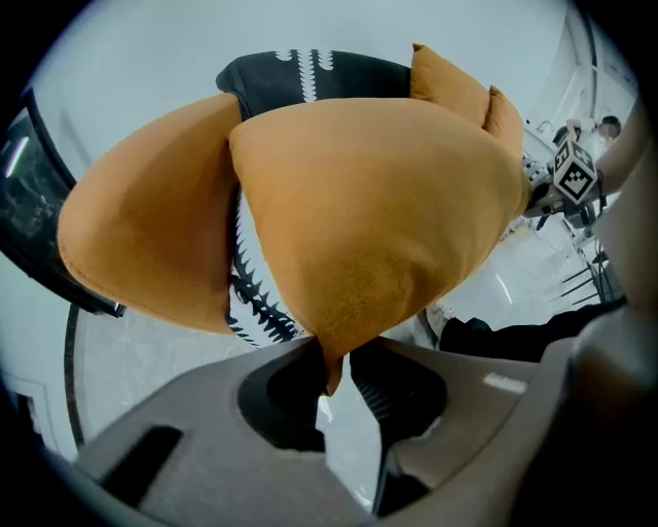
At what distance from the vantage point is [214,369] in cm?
5.3
